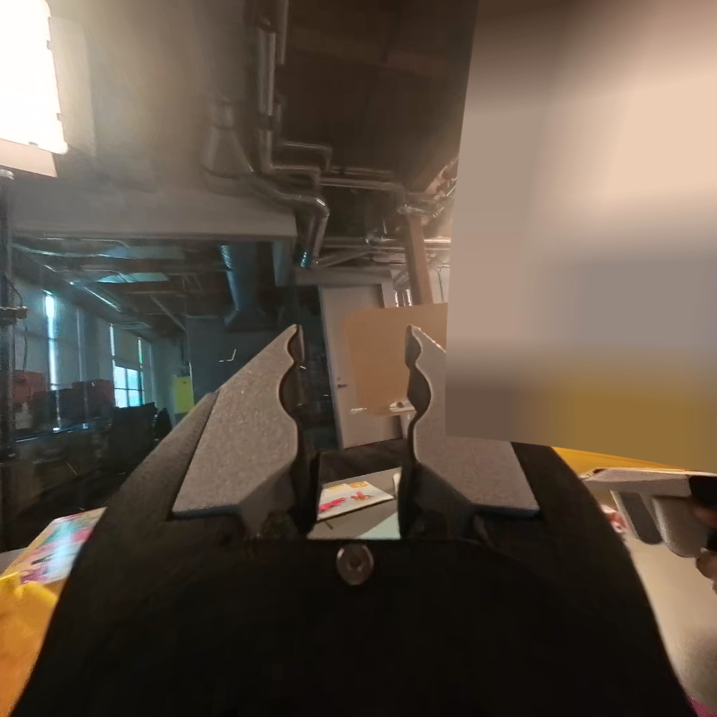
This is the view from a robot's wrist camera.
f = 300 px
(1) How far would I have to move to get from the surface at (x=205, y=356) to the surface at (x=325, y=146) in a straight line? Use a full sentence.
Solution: Measured in 3D, the distance from the surface at (x=205, y=356) to the surface at (x=325, y=146) is 11.8 feet.
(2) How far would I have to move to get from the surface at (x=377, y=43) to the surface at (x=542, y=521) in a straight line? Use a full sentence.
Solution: Measured in 3D, the distance from the surface at (x=377, y=43) to the surface at (x=542, y=521) is 9.4 feet.
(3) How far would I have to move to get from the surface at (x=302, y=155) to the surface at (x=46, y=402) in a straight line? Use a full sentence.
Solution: Measured in 3D, the distance from the surface at (x=302, y=155) to the surface at (x=46, y=402) is 12.1 feet.
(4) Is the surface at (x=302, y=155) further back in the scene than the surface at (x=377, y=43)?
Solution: yes
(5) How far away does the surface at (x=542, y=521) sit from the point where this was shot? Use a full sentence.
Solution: The distance between the lens and the surface at (x=542, y=521) is 0.2 feet.
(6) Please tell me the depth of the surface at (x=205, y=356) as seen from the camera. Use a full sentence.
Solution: The surface at (x=205, y=356) is at a depth of 15.9 feet.
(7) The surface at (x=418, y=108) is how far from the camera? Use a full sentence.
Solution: By my estimate, the surface at (x=418, y=108) is 8.2 feet from the camera.
